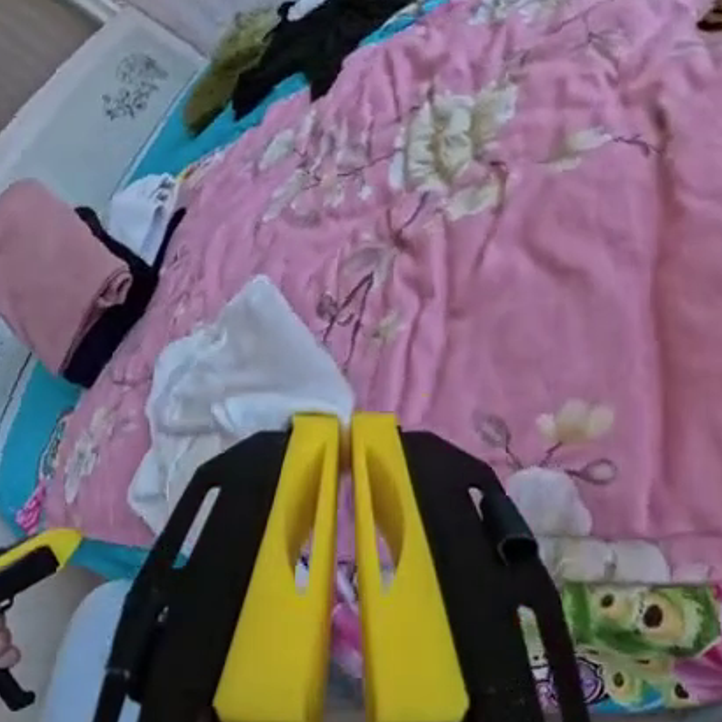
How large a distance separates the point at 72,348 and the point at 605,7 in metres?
1.046

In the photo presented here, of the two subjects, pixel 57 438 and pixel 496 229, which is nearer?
pixel 496 229

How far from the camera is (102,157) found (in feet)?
5.691

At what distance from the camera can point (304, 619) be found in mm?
66

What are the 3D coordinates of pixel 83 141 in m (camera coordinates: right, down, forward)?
(-1.087, -0.900, 1.686)

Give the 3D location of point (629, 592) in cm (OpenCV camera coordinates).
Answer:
(16.2, 13.3, 24.7)

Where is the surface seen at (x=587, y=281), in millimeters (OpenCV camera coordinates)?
(166, -60, 340)

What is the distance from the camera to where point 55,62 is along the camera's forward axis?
1748mm

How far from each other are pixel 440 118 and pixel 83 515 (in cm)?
82.7

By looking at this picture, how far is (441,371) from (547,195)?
179 millimetres

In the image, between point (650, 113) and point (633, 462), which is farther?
point (650, 113)

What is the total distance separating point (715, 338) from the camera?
0.256 meters

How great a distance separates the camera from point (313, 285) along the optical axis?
58.0 centimetres

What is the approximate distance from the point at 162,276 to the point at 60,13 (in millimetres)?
2010

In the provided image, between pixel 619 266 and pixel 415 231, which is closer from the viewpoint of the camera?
pixel 619 266

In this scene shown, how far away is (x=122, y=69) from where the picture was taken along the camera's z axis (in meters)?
1.861

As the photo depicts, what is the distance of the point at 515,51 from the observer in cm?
56.4

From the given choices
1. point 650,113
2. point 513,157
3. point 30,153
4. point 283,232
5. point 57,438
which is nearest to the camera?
point 650,113

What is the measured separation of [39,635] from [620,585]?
77.01 inches

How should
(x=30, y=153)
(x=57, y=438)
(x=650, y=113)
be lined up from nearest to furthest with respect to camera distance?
(x=650, y=113)
(x=57, y=438)
(x=30, y=153)

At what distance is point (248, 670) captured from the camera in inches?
2.30

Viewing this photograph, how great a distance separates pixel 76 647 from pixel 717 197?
833 mm

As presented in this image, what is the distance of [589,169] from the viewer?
0.383 metres
